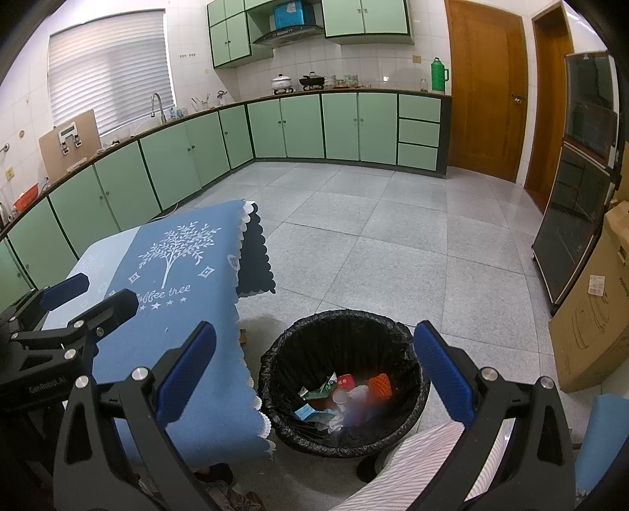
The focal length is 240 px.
Operator: Any idea how far the surface at (480, 289) is from the surface at (185, 420)? [cm]
Robot: Around 113.5 cm, point to point.
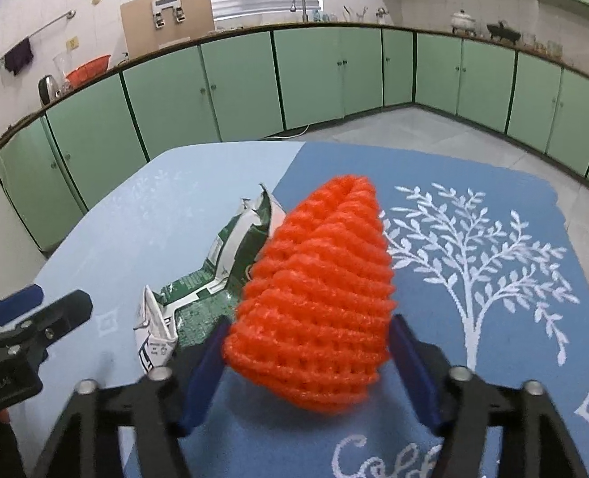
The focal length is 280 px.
Operator: Any idea how far the surface at (146, 361) is from the blue tablecloth at (512, 361)? [cm]
Robot: Around 20.5 cm, point to point.
